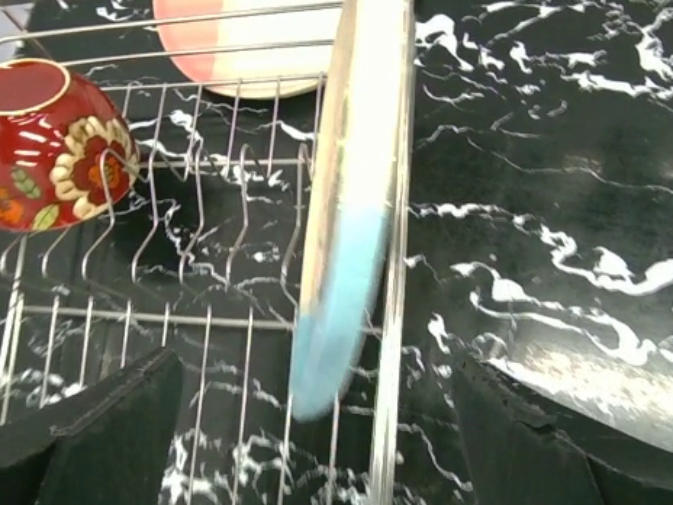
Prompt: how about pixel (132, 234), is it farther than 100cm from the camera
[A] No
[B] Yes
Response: [A]

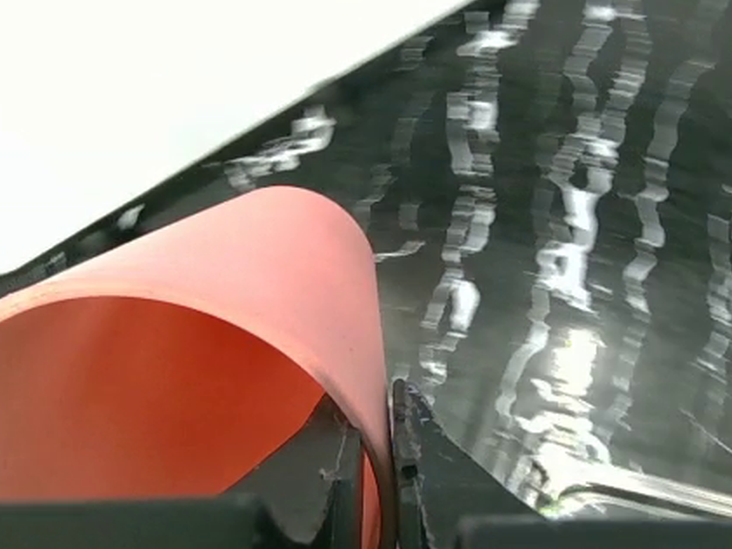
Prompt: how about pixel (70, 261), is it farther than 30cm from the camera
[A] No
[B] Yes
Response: [B]

